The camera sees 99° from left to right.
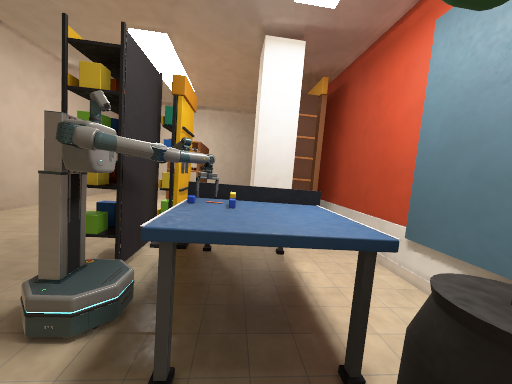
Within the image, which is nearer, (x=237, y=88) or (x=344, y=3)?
(x=344, y=3)

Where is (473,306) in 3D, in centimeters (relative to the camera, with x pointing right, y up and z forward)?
(53.7, -28.3, 53.7)

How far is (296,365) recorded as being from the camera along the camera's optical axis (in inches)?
46.71

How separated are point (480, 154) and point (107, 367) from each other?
282.7cm

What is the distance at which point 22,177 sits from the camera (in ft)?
13.632

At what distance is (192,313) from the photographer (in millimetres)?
1540

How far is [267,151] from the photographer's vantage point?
3270 mm

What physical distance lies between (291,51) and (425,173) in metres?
2.415

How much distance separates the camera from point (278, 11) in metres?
2.891

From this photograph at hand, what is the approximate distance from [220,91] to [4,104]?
4232 mm

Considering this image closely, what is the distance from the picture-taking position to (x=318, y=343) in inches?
53.44

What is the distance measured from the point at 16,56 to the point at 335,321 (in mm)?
6331

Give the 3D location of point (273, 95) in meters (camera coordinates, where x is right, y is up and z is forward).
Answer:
(0.257, 1.420, 3.202)

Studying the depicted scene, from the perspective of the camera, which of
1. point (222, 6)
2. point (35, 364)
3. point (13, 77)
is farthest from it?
point (13, 77)

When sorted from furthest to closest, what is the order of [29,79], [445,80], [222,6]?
[29,79] > [222,6] > [445,80]

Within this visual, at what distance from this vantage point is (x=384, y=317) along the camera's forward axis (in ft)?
5.501

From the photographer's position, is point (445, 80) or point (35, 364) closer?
point (35, 364)

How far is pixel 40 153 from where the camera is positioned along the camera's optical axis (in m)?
4.502

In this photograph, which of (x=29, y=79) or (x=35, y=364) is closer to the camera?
(x=35, y=364)

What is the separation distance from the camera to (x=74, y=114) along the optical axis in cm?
535.8

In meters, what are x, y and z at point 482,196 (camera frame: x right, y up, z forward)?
(1.738, -0.035, 1.670)

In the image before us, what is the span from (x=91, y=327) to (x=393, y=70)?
402.8 centimetres

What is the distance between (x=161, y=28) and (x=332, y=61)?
2967 millimetres
